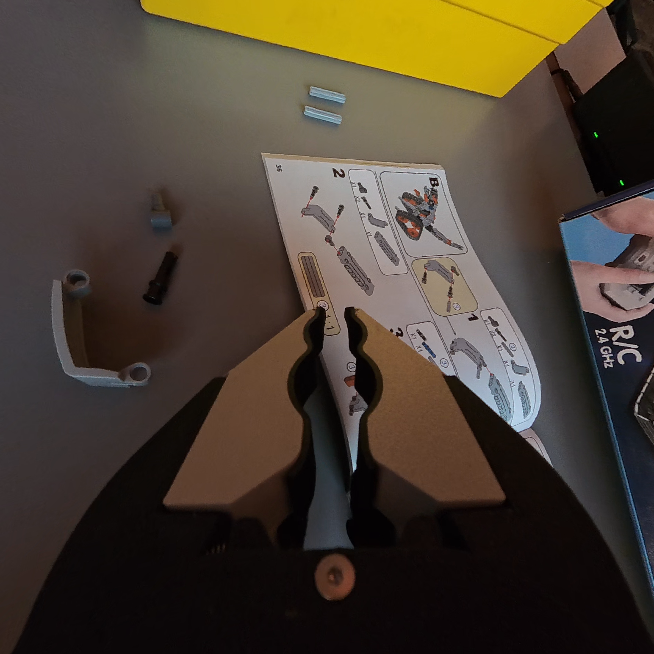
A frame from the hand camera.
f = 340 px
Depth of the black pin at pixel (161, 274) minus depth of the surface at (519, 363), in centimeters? around -3.9 centimeters
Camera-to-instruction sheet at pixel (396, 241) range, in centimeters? around 20.1 centimeters
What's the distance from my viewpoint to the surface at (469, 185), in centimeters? around 24.2 centimeters
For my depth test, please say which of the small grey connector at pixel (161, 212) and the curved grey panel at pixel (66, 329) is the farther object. the small grey connector
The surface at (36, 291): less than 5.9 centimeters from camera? no
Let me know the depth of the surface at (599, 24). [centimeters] around 41.1 centimeters
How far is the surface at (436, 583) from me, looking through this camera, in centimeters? around 4.7 centimeters
